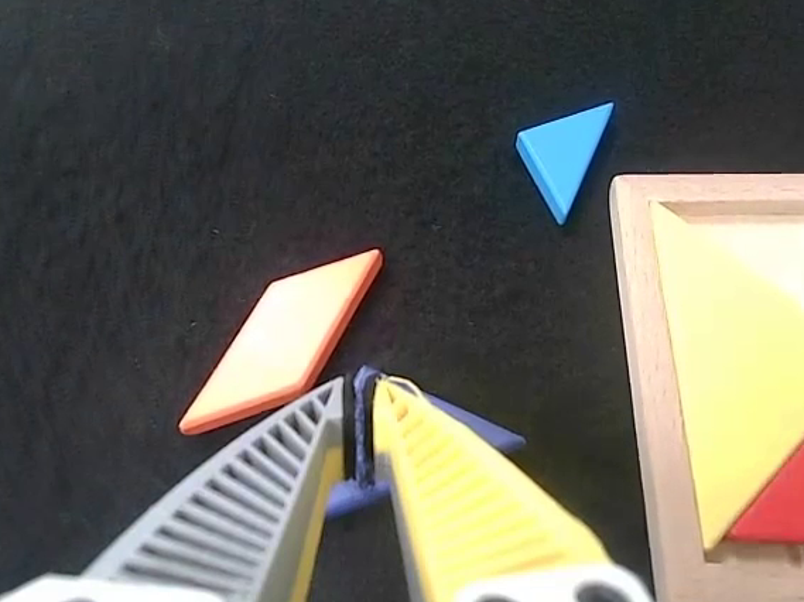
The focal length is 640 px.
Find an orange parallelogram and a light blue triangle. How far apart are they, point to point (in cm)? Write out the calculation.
Orange parallelogram: pixel (284, 338), depth ≈ 18.6 cm
Light blue triangle: pixel (567, 157), depth ≈ 20.4 cm
Difference in the image plane ≈ 10.3 cm
Depth difference = 20.4 − 18.6 = 1.8 cm
Total distance = √(difference in the image plane² + depth difference²) = √(10.3² + 1.8²) = 10.5 cm
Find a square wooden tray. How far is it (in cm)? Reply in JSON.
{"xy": [635, 369], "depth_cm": 17.3}
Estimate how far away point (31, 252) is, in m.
0.216
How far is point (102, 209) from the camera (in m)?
0.220
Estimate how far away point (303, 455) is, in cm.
10.8
